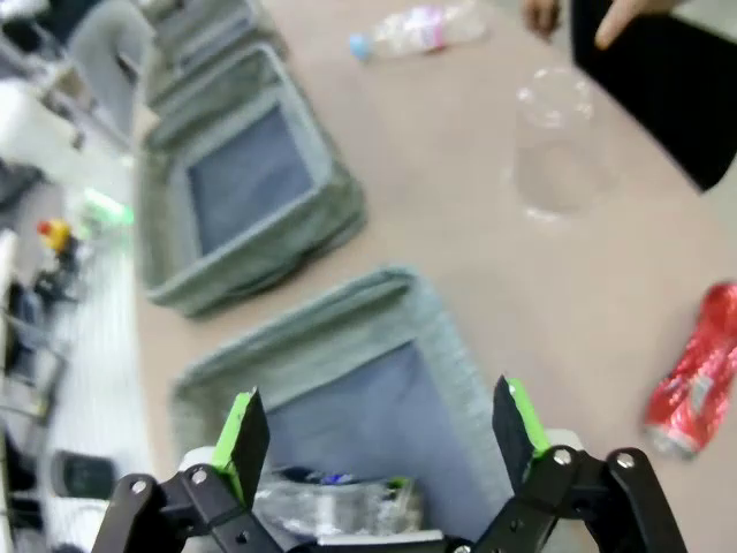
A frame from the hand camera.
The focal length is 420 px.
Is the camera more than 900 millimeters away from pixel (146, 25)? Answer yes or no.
yes
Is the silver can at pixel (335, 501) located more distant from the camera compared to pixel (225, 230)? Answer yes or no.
no
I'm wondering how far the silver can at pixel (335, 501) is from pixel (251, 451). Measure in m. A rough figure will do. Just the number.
0.17
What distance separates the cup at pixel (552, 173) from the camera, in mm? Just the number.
355
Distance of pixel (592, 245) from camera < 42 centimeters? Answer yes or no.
yes
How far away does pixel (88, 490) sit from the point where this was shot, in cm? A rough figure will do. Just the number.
50
